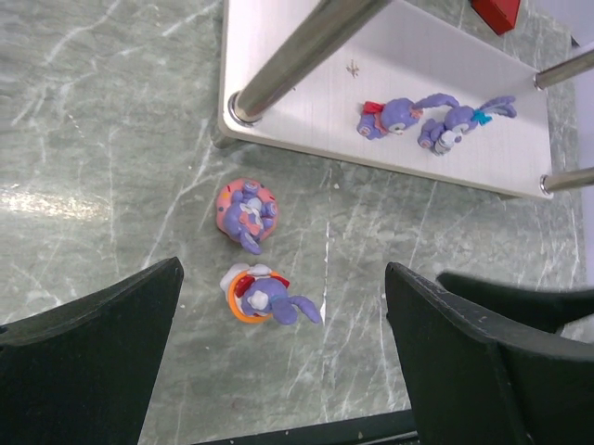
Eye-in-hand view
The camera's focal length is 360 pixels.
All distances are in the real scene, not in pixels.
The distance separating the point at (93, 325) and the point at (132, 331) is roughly 0.022 meters.
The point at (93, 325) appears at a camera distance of 0.087 meters.
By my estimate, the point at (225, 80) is 0.292 meters from the camera.
